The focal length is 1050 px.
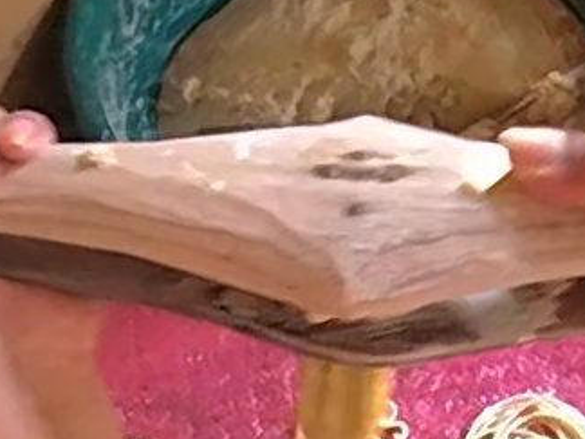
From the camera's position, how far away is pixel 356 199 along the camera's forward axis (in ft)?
0.974

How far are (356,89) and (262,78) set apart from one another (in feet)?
0.246

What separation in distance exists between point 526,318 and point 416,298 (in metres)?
0.052

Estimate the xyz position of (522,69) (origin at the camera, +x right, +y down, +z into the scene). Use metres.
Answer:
(0.178, -0.115, 0.815)

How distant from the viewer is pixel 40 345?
0.320 metres

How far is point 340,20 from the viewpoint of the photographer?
830 millimetres

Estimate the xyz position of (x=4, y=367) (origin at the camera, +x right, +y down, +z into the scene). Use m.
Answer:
(-0.084, 0.044, 0.310)

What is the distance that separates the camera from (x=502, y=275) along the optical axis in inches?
11.59

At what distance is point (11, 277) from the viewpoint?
1.065 feet

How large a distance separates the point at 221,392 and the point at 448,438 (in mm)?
103

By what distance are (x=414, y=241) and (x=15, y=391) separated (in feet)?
0.407

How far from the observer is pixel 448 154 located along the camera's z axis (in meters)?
0.311

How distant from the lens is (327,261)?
11.40 inches

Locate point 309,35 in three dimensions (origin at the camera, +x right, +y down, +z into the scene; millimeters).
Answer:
(14, -141, 825)

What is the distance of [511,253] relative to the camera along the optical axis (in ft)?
0.962

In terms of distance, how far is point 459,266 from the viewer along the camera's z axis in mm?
292
